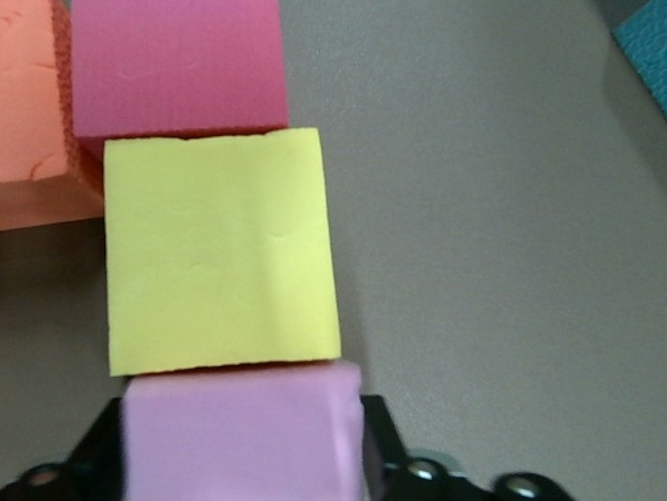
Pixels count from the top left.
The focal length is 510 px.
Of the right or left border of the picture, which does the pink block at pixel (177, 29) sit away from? Right
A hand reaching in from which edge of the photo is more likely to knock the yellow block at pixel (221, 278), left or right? Left
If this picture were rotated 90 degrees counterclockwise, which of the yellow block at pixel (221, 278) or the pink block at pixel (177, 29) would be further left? The pink block
